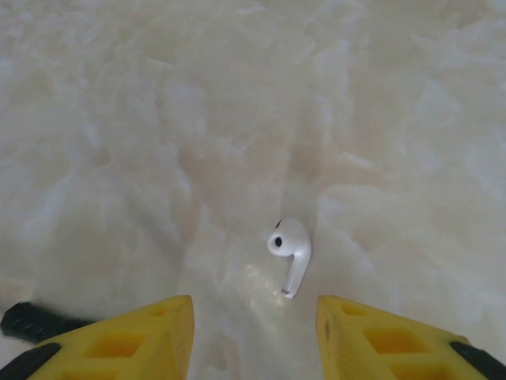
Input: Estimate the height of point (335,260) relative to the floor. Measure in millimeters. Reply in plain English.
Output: Relative to the floor, the height of point (335,260) is 0 millimetres.
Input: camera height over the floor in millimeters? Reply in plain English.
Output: The camera is 142 millimetres above the floor.
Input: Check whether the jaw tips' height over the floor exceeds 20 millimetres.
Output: yes
